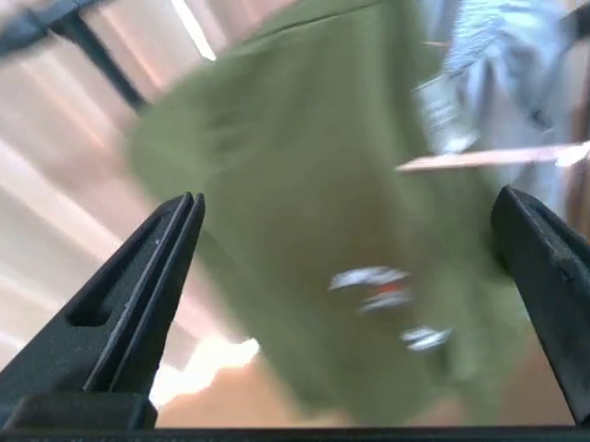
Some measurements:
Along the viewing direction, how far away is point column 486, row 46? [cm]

46.7 centimeters

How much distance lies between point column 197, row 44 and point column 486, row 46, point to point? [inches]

18.3 inches

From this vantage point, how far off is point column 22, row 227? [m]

0.814 meters

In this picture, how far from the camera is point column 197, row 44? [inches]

27.2 inches

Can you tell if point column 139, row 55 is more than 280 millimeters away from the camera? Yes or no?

yes

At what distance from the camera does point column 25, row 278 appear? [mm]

889 millimeters

